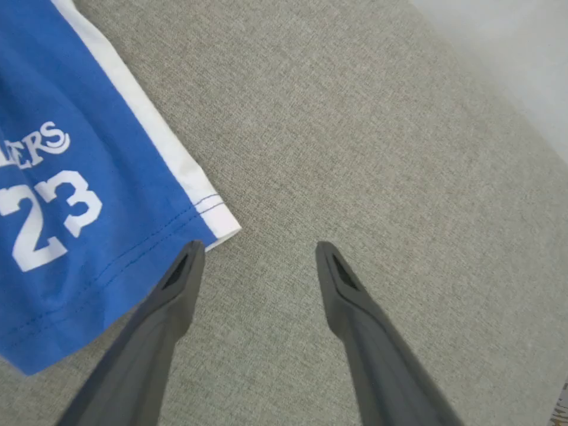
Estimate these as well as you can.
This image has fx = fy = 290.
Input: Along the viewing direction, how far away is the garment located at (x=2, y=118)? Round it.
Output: ~12 cm
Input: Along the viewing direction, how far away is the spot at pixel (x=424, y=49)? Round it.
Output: ~22 cm
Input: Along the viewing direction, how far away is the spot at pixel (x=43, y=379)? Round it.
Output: ~12 cm
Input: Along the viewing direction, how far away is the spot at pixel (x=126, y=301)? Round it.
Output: ~13 cm
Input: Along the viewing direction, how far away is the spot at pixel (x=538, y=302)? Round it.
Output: ~21 cm
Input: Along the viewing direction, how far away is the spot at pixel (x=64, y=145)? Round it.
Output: ~12 cm
